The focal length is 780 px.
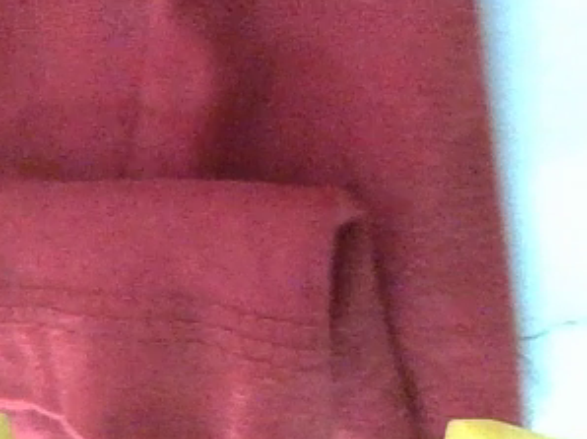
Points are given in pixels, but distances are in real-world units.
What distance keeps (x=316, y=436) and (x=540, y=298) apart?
0.043 meters

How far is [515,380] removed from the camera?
13.3 cm

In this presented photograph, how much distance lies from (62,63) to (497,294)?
0.292 feet

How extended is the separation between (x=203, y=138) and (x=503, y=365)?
6.2 centimetres

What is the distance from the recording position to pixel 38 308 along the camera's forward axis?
0.432ft

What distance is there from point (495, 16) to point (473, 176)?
0.024 metres

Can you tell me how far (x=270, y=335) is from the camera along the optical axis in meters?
0.116

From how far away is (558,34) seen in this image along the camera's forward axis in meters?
0.112

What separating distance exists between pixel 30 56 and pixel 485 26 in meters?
0.086

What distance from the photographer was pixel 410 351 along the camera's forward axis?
135 mm

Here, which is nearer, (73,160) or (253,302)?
(253,302)

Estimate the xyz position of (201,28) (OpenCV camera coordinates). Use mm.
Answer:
(-15, -32, 125)

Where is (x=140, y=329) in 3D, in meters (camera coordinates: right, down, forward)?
(-0.024, 0.017, 0.123)

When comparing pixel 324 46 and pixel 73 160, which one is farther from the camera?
pixel 73 160

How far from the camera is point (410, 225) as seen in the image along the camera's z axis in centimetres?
12.7

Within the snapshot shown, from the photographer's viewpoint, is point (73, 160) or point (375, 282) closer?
point (375, 282)

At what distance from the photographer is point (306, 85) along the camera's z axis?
0.124 metres

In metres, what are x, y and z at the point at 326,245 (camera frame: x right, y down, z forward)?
(0.005, 0.004, 0.114)

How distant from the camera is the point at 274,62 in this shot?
0.124 m

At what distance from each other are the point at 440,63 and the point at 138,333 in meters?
0.063

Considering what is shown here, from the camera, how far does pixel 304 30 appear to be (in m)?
0.121
